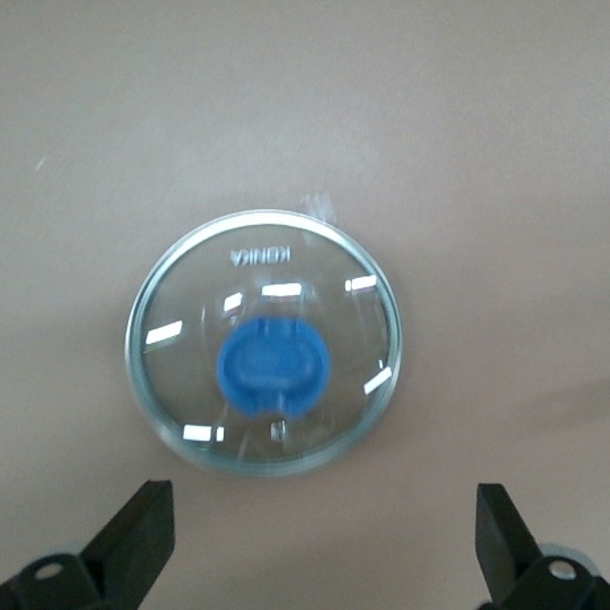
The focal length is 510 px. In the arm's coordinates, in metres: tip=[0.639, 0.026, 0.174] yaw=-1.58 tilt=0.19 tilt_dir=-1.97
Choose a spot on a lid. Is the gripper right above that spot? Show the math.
Lid: pixel (263, 332)
Where the gripper would land: (297, 360)
Error right in the picture ~ -0.020 m
Error up in the picture ~ 0.017 m
Picture right, in the arm's axes = (cos(yaw), sin(yaw)) = (cos(-1.58), sin(-1.58)) = (-0.009, -1.000)
Picture up, in the arm's axes = (-sin(yaw), cos(yaw)) = (1.000, -0.009)
Move = error right * picture right + error up * picture up = -0.020 * (-0.009, -1.000) + 0.017 * (1.000, -0.009) = (0.017, 0.020) m
Target = tip + move = (0.639, 0.026) + (0.017, 0.020) = (0.656, 0.046) m
Length of the move = sqrt(0.017**2 + 0.020**2) = 0.026 m
Lined up (within 0.02 m)? 0.026 >= 0.02, so no
